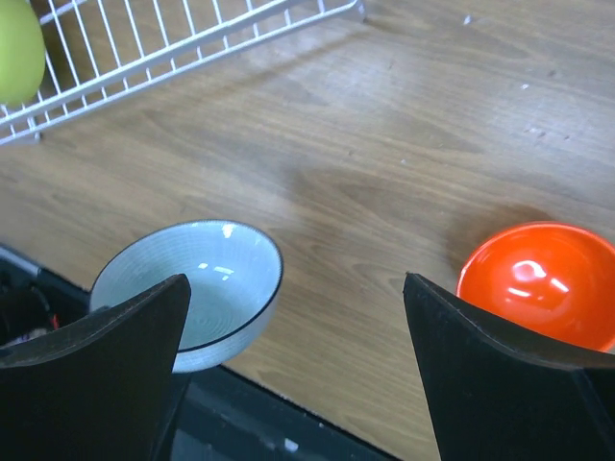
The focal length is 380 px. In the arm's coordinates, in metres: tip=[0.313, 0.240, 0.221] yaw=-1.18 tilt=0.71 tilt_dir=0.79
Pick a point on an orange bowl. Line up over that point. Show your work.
Orange bowl: at (543, 276)
Going straight down, the gripper lands at: (373, 205)
Gap right in the picture ≈ 0.136 m
Gap up in the picture ≈ -0.046 m
Picture right, in the arm's axes = (cos(yaw), sin(yaw)) = (cos(-1.18), sin(-1.18)) = (0.381, -0.925)
Picture up, in the arm's axes = (-sin(yaw), cos(yaw)) = (0.925, 0.381)
Move = gap right * picture right + gap up * picture up = 0.136 * (0.381, -0.925) + (-0.046) * (0.925, 0.381) = (0.009, -0.143) m
Target = tip + move = (0.313, 0.240) + (0.009, -0.143) = (0.322, 0.097) m
Length of the move = sqrt(0.009^2 + (-0.143)^2) = 0.143 m
Already lined up (within 0.02 m)? 0.143 >= 0.02, so no
